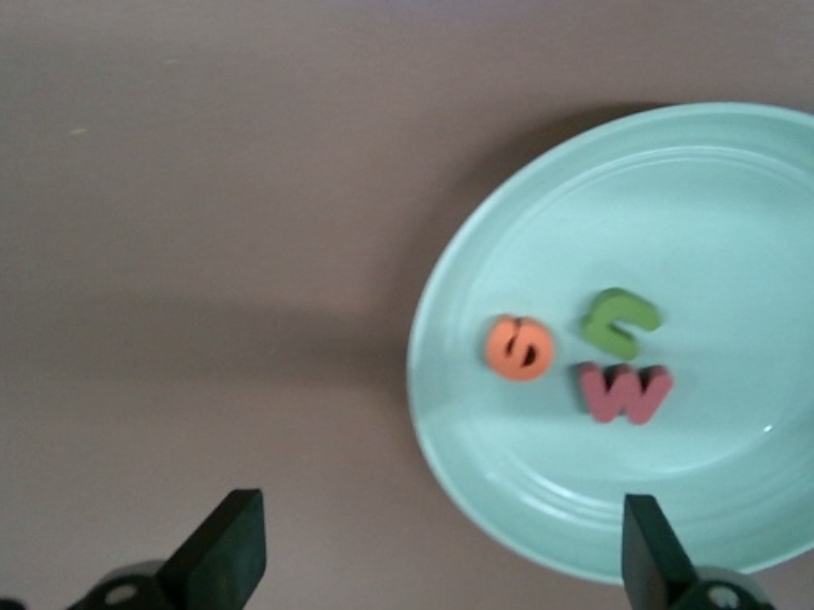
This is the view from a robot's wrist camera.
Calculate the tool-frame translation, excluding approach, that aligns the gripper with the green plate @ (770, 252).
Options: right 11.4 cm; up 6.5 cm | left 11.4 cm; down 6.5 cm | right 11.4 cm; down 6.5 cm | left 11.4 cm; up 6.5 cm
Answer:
right 11.4 cm; up 6.5 cm
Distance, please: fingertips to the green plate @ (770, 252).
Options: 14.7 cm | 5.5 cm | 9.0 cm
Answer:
14.7 cm
